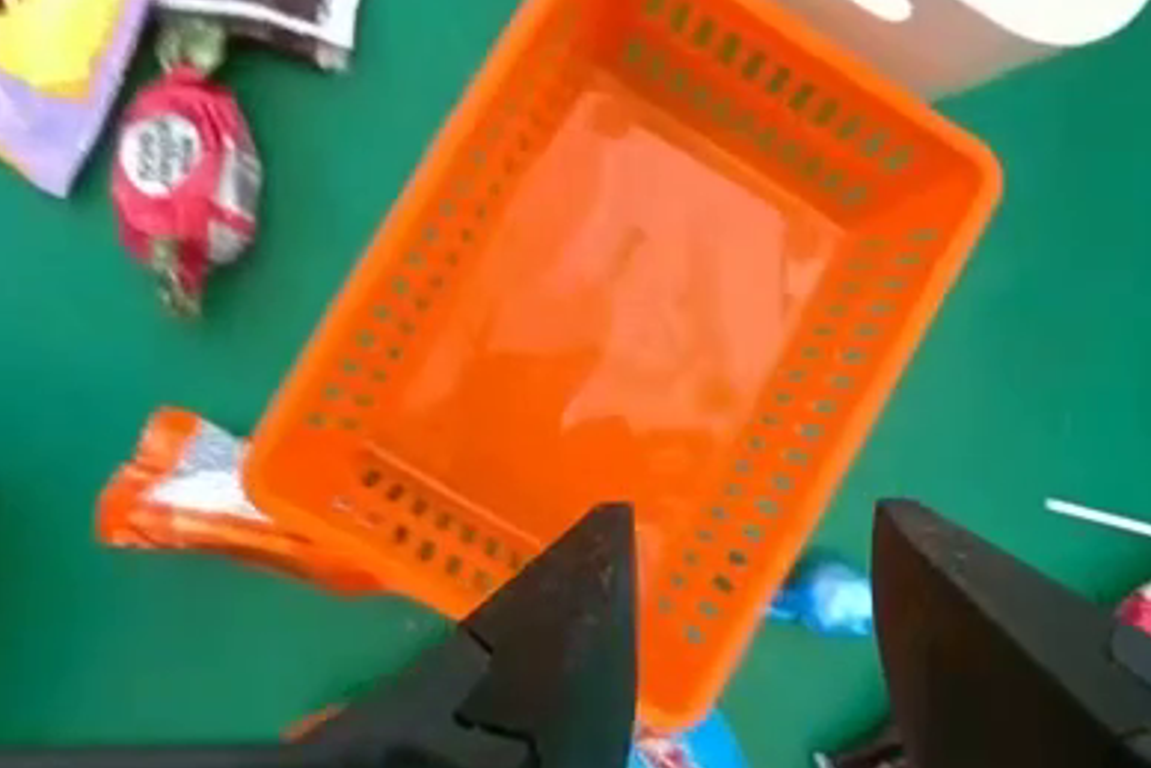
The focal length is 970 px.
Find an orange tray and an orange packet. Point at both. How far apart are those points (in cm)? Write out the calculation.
Orange tray: at (621, 330), depth ≈ 26.6 cm
Orange packet: at (173, 502), depth ≈ 22.9 cm
Gap in the image plane ≈ 11.4 cm
Depth gap = 26.6 − 22.9 = 3.7 cm
Straight-line distance = √(gap in the image plane² + depth gap²) = √(11.4² + 3.7²) = 12.0 cm
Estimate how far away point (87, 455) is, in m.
0.247
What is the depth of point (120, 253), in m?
0.249
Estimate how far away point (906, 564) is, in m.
0.093
